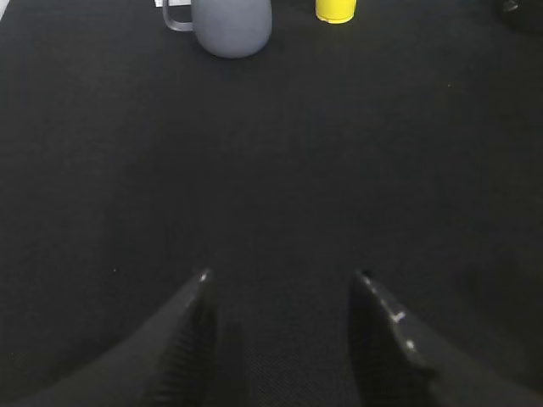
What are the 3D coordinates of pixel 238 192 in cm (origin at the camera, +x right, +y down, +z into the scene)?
(-2.7, 0.3, 34.6)

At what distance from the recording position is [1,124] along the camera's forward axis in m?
0.408

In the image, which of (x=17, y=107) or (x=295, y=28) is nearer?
(x=17, y=107)

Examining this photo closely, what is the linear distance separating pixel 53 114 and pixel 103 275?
0.653 ft

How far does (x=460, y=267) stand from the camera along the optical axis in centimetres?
29.8

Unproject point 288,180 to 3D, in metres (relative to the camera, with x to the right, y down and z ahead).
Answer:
(0.015, -0.008, 0.353)

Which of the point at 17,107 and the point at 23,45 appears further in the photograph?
the point at 23,45

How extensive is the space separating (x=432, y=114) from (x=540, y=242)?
15.0 cm

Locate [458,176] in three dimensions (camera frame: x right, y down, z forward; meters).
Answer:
(0.156, -0.010, 0.350)

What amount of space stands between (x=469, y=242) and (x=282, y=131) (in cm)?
18.3

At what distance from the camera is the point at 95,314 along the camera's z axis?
0.284m

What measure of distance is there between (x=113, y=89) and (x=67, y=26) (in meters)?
0.155

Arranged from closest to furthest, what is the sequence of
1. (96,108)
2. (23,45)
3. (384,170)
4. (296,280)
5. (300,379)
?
(300,379), (296,280), (384,170), (96,108), (23,45)

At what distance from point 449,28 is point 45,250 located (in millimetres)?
481

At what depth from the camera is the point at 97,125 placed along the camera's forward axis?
0.403 meters

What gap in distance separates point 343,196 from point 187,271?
0.137 metres

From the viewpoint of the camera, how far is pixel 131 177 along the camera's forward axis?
360mm

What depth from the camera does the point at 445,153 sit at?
14.46 inches

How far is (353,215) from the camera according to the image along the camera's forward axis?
1.077 feet

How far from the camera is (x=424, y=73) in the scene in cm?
44.1

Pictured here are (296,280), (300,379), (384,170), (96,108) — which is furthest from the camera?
(96,108)

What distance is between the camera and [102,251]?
31.4cm
